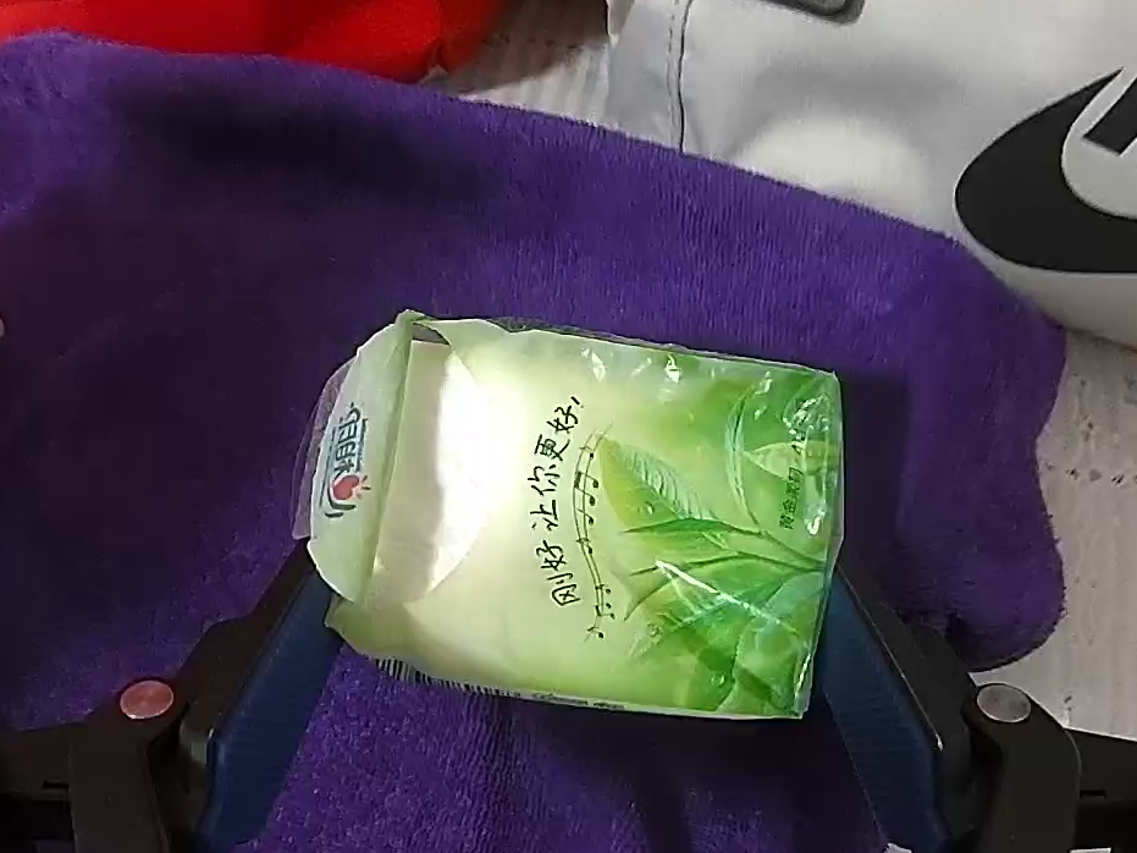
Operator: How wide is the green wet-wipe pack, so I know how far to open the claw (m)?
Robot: 0.05
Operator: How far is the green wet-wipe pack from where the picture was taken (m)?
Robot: 0.10
